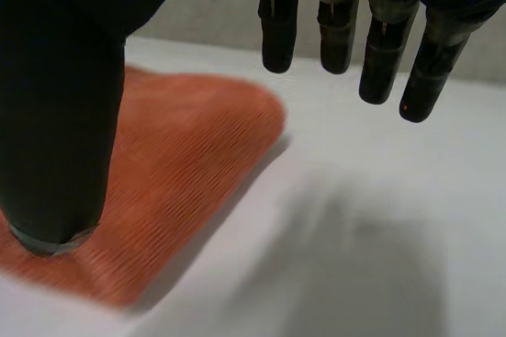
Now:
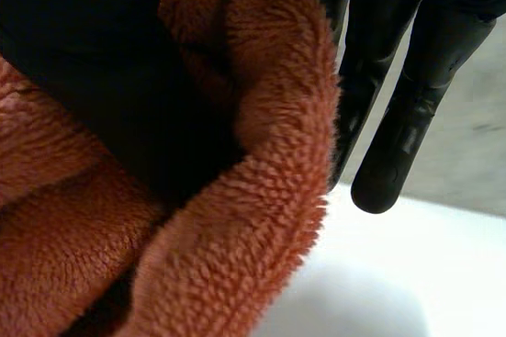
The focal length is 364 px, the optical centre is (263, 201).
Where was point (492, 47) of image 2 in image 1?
out of view
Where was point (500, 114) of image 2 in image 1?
out of view
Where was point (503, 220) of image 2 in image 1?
out of view
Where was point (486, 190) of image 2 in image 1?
out of view
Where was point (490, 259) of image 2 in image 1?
out of view
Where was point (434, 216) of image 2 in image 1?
out of view
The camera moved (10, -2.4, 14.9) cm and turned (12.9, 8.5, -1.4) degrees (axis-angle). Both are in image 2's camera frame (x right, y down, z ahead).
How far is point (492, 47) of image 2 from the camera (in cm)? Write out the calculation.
In image 1: out of view, so can't triangulate
Depth by eye ≈ 42.8 cm
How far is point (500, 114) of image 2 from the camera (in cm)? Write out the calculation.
In image 1: out of view, so can't triangulate
Depth by eye ≈ 44.3 cm
